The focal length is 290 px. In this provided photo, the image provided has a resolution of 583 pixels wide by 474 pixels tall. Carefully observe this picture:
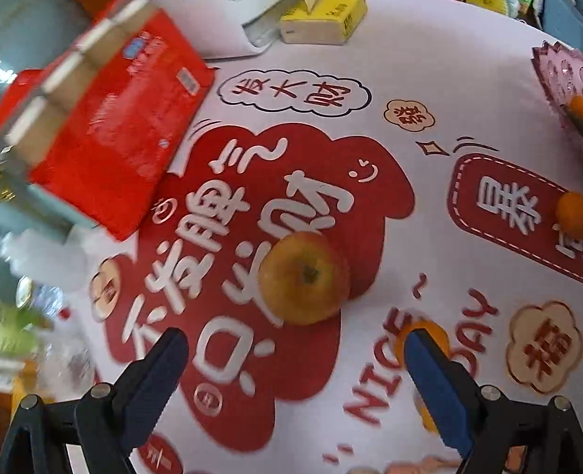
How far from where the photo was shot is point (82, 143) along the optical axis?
0.217 metres

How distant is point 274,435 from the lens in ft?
0.629

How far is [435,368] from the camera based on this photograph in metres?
0.081

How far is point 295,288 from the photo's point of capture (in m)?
0.183

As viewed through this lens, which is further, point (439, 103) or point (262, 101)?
point (262, 101)

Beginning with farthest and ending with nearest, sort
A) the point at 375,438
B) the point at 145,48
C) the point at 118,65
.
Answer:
1. the point at 145,48
2. the point at 118,65
3. the point at 375,438

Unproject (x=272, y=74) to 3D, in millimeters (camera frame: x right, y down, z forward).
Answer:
(-26, -227, 357)

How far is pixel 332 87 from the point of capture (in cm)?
31.7

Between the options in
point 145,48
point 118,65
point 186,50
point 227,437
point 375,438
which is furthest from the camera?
point 186,50

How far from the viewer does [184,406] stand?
0.718ft

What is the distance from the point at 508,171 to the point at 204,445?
1.269ft

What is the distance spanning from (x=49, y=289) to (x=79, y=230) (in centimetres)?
10.6

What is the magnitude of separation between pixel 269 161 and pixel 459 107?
0.224 metres

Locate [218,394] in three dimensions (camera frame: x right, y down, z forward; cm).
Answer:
(-6.3, 13.5, 21.7)

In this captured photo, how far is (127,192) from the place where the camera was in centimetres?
27.9

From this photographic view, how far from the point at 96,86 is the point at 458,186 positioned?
36.8cm

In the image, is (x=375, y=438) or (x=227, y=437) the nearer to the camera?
(x=375, y=438)

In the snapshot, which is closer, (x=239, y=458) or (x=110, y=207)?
(x=239, y=458)

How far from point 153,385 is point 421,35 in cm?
49.8

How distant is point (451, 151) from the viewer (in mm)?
245

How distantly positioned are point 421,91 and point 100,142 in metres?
0.355

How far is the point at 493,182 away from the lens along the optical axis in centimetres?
22.1

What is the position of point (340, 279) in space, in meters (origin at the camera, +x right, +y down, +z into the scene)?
(0.033, 0.029, 0.191)
